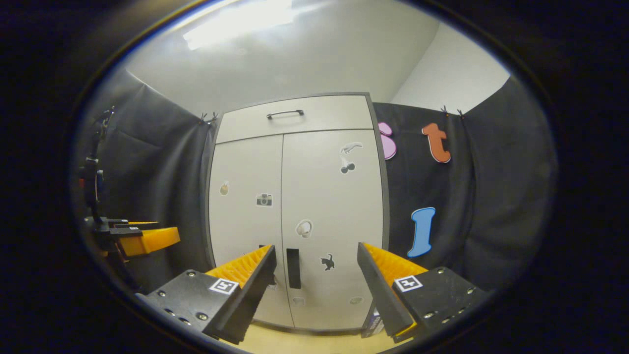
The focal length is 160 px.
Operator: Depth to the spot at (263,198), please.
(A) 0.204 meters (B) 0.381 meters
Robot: B
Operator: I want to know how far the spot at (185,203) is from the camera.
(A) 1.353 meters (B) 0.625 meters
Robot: B
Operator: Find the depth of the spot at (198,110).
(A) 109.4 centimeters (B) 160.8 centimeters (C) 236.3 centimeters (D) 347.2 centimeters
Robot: B
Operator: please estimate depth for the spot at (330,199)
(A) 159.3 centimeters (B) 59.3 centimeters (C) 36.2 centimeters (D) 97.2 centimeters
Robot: C
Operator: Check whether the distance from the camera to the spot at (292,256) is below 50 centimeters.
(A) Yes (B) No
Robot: A
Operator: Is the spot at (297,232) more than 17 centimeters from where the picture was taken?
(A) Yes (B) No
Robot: A
